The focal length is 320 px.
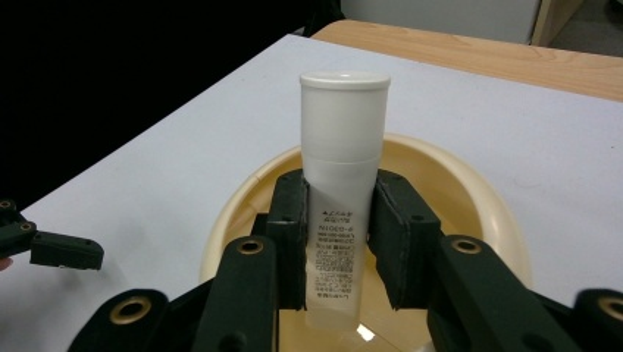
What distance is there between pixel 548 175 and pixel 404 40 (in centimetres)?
26.2

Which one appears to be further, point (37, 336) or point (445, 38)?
point (445, 38)

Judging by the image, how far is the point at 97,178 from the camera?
1.053 ft

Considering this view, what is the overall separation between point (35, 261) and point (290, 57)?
31.6 centimetres

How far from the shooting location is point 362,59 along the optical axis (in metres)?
0.354

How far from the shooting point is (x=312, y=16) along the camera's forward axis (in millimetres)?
1330

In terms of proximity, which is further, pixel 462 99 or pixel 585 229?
pixel 462 99

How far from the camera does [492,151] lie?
226mm

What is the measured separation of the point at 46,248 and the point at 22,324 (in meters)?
0.068

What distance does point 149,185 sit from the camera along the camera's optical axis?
0.295 m

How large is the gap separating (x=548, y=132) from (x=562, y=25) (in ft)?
4.966

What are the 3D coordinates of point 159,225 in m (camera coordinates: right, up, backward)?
(-0.123, -0.040, -0.258)

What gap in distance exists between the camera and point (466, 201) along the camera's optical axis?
0.097 m

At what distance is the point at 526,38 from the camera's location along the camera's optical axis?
1168mm

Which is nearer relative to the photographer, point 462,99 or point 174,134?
point 462,99

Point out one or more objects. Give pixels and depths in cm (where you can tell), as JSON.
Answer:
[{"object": "cream bowl", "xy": [472, 192], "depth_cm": 9.4}, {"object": "white tube", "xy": [341, 182]}]

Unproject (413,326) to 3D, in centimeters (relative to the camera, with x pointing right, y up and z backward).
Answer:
(5.2, -7.7, -16.2)

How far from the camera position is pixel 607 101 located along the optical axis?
9.09 inches
